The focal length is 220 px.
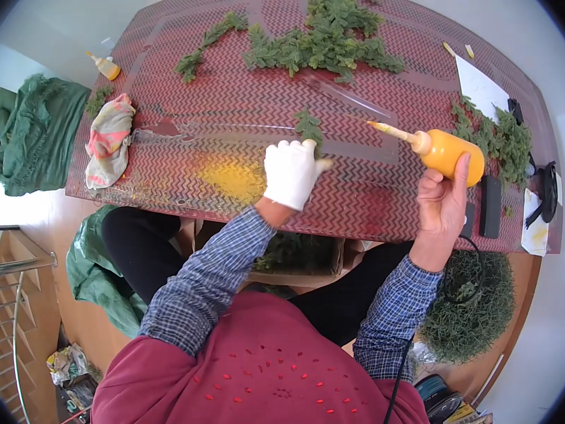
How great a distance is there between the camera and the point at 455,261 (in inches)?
27.19

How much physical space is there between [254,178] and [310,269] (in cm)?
34.9

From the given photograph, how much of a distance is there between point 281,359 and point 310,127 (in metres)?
0.405

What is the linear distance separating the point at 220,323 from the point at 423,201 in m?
0.356

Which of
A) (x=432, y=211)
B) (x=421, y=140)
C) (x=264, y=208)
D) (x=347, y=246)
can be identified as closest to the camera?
(x=421, y=140)

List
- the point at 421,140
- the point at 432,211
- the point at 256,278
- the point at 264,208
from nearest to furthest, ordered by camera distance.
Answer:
the point at 421,140 → the point at 432,211 → the point at 264,208 → the point at 256,278

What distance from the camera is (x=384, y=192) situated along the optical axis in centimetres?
40.4

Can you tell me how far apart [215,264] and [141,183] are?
12.67 inches

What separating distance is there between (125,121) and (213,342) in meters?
0.550

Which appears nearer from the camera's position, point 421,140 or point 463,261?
point 421,140

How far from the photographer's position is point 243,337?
28.0 cm

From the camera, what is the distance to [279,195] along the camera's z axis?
34.1 cm

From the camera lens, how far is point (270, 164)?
34.5 cm

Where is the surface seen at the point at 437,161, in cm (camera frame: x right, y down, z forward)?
(19.6, -6.4, 22.0)

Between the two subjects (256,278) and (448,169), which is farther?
(256,278)

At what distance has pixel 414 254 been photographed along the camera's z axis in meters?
0.260

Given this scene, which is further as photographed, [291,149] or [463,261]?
[463,261]

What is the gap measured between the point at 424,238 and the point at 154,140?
1.923ft

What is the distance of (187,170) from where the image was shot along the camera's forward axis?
43.8cm

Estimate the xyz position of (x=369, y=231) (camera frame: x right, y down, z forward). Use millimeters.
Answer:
(172, 39, 405)

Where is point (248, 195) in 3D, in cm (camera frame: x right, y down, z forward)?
(-6.6, -3.2, 42.4)

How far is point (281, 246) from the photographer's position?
2.090ft

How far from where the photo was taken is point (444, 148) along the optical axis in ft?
0.679
